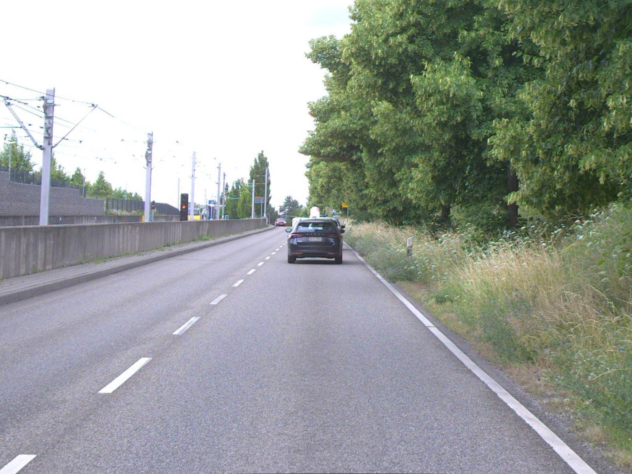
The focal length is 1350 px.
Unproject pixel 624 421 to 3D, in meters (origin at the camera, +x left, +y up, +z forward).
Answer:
(-2.13, -1.27, 9.34)

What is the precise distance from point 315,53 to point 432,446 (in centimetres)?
4948

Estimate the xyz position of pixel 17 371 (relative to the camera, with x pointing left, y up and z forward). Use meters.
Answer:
(2.92, -1.31, 13.24)

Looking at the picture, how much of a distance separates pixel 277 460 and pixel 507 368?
563 centimetres

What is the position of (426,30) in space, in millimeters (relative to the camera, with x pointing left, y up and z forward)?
(-2231, 4145, 27249)

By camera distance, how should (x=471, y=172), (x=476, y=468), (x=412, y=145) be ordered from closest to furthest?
(x=476, y=468)
(x=471, y=172)
(x=412, y=145)

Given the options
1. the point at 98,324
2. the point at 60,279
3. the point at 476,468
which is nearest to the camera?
the point at 476,468

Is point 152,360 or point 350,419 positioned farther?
point 152,360

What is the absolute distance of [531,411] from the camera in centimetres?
1073

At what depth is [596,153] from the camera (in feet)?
50.7

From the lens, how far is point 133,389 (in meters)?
12.0

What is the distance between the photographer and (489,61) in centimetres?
2817

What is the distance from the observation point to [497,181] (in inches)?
1165

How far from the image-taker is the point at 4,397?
1136 cm

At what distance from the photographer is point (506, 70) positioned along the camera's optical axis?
2801 cm

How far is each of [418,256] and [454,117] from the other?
7.75 m

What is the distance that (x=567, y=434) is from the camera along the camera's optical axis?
980 cm

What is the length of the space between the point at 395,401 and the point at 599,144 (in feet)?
17.6

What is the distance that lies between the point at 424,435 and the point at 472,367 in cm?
437

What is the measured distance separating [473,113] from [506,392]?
14.9m

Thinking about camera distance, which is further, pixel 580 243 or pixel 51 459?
pixel 580 243

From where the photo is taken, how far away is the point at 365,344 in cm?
1633

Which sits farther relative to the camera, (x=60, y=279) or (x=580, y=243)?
(x=60, y=279)
